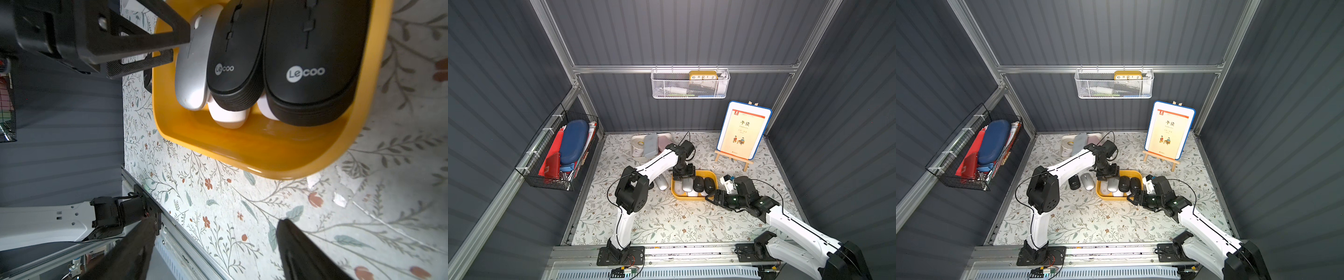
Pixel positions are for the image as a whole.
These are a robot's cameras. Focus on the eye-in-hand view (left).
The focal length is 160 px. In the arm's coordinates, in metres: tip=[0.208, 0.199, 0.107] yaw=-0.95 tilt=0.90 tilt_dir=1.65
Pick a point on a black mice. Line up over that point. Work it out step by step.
Black mice: pixel (308, 48)
Where the gripper would land: (288, 186)
Offset right in the image: about 0.032 m
Offset up in the image: about 0.102 m
Image right, in the arm's axes = (cos(yaw), sin(yaw)) = (cos(-0.95), sin(-0.95)) = (0.582, -0.813)
Image up, in the arm's axes = (-sin(yaw), cos(yaw)) = (0.813, 0.582)
Move = offset right * image right + offset up * image up = 0.032 * (0.582, -0.813) + 0.102 * (0.813, 0.582) = (0.102, 0.033) m
New position = tip + move = (0.208, 0.199) + (0.102, 0.033) = (0.310, 0.232) m
Distance to move = sqrt(0.102^2 + 0.033^2) = 0.107 m
Lined up before moving (within 0.02 m)? 0.107 >= 0.02, so no
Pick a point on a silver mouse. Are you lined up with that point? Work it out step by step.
Silver mouse: pixel (191, 72)
Where the gripper would land: (288, 186)
Offset right in the image: about -0.083 m
Offset up in the image: about 0.113 m
Image right, in the arm's axes = (cos(yaw), sin(yaw)) = (cos(-0.95), sin(-0.95)) = (0.582, -0.813)
Image up, in the arm's axes = (-sin(yaw), cos(yaw)) = (0.813, 0.582)
Move = offset right * image right + offset up * image up = -0.083 * (0.582, -0.813) + 0.113 * (0.813, 0.582) = (0.044, 0.133) m
New position = tip + move = (0.208, 0.199) + (0.044, 0.133) = (0.252, 0.332) m
Distance to move = sqrt(0.044^2 + 0.133^2) = 0.140 m
Lined up (within 0.02 m)? 0.140 >= 0.02, so no
